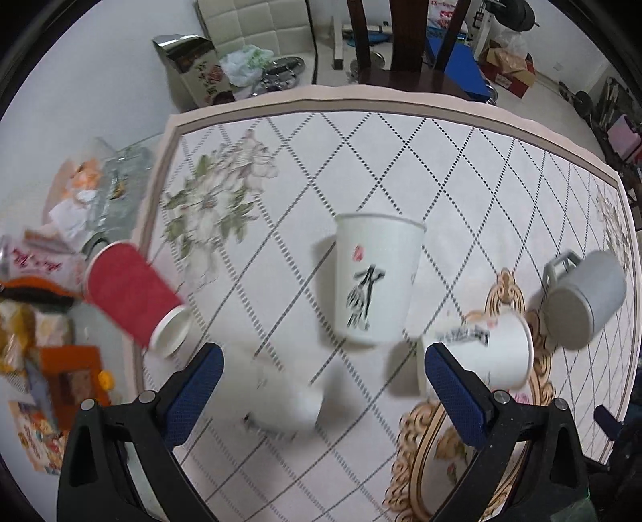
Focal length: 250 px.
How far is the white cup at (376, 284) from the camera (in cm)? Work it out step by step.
True size ≈ 8.7 cm
Opposite edges: (373, 344), (381, 214)
Apparent size = √((381 − 373)² + (344 − 214)²) = 130 px
Depth = focal length × true size / apparent size = 250 × 8.7 / 130 = 16.7 cm
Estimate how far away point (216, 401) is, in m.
0.15
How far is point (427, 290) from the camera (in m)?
0.21
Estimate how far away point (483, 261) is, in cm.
20.5
